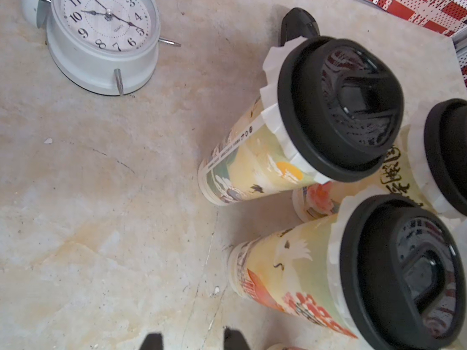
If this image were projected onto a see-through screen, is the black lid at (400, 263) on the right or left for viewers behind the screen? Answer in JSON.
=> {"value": "left"}
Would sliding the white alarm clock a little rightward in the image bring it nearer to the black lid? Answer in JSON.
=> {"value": "yes"}
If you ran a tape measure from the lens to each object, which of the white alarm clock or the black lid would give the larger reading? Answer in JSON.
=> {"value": "the white alarm clock"}
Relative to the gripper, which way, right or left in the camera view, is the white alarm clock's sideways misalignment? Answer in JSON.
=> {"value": "left"}
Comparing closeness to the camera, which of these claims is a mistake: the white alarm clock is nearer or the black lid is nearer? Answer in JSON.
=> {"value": "the white alarm clock is nearer"}
